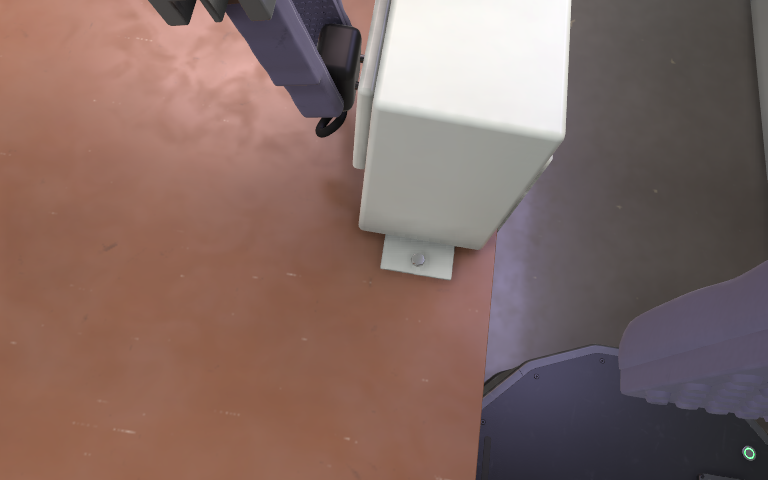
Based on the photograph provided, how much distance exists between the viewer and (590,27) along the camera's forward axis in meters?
1.45

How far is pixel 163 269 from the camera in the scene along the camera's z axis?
387mm

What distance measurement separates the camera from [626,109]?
1.37 metres

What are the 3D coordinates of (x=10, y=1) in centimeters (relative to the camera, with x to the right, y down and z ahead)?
(-29.1, -18.6, 44.9)

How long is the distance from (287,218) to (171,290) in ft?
0.30

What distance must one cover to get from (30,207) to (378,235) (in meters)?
0.24

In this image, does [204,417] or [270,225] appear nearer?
[204,417]

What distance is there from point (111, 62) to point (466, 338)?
33.5 cm

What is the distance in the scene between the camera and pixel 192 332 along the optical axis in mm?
374

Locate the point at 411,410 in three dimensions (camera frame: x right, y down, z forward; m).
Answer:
(0.018, 0.109, 0.369)

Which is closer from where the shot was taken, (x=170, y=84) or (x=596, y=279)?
(x=170, y=84)

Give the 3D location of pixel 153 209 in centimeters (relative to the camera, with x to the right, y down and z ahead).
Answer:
(-16.1, -2.1, 40.1)

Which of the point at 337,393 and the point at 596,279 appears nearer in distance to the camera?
the point at 337,393

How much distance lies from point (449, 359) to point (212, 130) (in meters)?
0.24

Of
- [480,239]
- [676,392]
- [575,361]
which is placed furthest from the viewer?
[575,361]

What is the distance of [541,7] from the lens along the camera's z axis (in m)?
0.28

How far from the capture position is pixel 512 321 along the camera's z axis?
117.1 centimetres

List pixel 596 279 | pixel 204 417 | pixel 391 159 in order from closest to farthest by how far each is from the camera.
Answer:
1. pixel 391 159
2. pixel 204 417
3. pixel 596 279

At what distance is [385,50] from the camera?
0.885ft

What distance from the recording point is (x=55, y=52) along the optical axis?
437mm

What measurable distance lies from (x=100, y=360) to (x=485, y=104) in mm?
283

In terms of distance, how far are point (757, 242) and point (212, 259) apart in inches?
51.16

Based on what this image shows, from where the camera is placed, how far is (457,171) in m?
0.30
